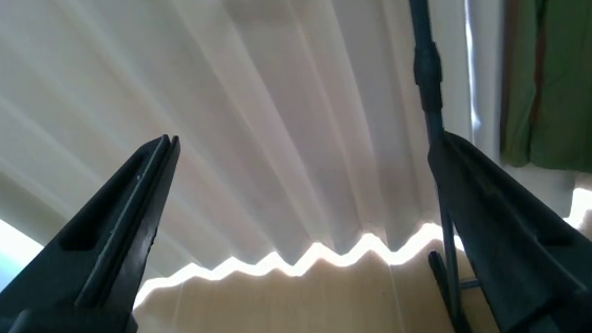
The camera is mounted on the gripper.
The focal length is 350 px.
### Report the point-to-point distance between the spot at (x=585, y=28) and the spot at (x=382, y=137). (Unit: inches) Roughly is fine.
It's about 17 in.

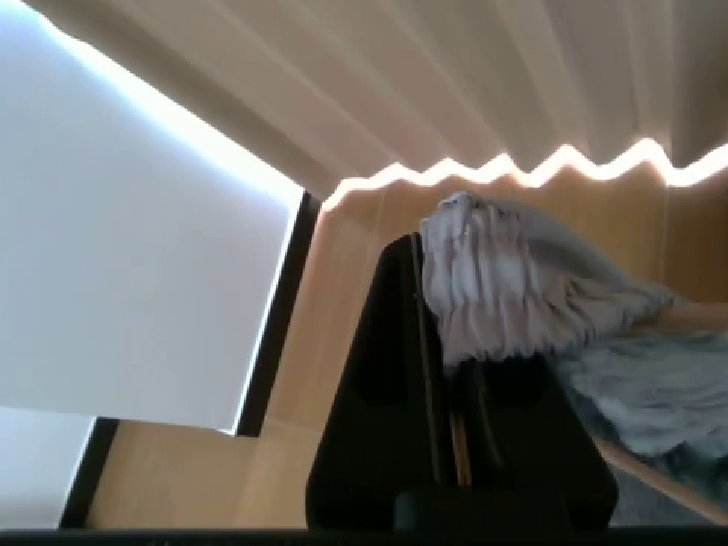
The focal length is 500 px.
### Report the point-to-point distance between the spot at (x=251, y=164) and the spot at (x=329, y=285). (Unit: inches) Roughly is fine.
It's about 18 in.

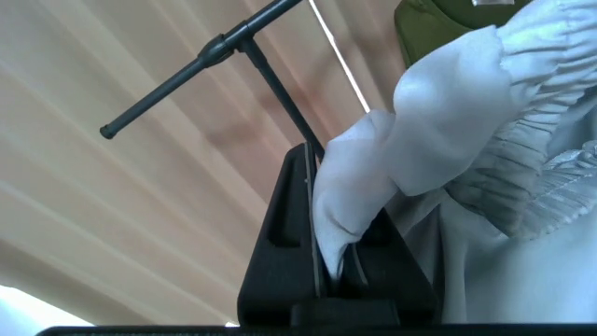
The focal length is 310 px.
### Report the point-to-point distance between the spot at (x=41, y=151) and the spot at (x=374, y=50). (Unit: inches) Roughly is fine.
It's about 35 in.

